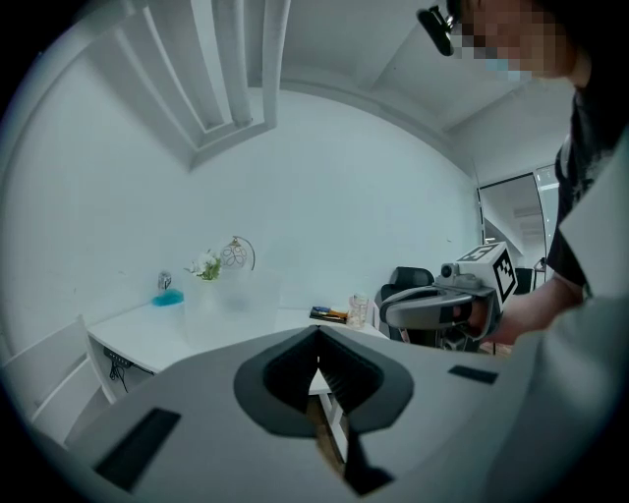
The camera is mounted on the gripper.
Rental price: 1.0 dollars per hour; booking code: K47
Input: How far away does the flowers near (207, 265) sit from the point where this was shot? In inches, please. Round it.
Output: 18 inches.
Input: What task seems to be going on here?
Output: Someone seems to be using hand-held grippers to record a demonstration near a table.
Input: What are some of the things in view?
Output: Gripper jaws, white table, flowers, clear glass, chairs, person
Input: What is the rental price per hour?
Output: The rental price is 1.0 dollars per hour.
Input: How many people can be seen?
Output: There is one person in view.
Input: I want to know how far the surface at (325, 164) is from the camera. In inches, please. Round it.
Output: That's 37 inches.
Input: So how far is the surface at (393, 128) from the flowers near (207, 265)? In inches, please. Round it.
Output: Around 71 inches, point to point.
